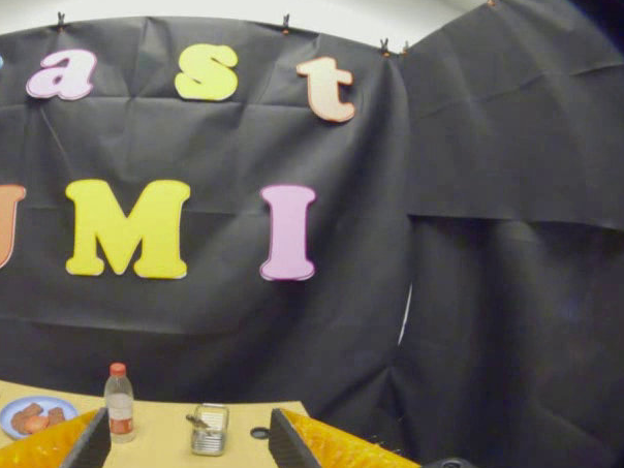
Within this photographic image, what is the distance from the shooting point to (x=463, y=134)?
2.885 feet

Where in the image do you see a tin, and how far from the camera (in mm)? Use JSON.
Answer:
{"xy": [211, 429], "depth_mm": 546}

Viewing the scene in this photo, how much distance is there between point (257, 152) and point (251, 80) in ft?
0.931

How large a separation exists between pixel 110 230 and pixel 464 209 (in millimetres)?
998

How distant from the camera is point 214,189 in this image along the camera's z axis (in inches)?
35.18

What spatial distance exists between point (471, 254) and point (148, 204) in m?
0.919

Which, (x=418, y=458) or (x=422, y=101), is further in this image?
(x=422, y=101)

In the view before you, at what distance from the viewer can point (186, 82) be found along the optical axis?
33.53 inches

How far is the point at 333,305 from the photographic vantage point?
101.5cm

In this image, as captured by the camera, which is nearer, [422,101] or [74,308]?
[74,308]

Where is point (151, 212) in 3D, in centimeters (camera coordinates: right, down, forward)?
(-42.9, -7.5, 82.8)

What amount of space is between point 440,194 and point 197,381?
98.2cm

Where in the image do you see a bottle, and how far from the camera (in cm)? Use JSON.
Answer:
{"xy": [120, 401], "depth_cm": 48.3}

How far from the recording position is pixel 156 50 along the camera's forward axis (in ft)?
2.677

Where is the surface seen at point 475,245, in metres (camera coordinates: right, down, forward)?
(0.478, 0.021, 0.861)

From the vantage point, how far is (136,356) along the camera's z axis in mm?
794

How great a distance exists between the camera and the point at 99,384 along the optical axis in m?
0.737

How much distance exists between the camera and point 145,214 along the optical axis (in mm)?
821
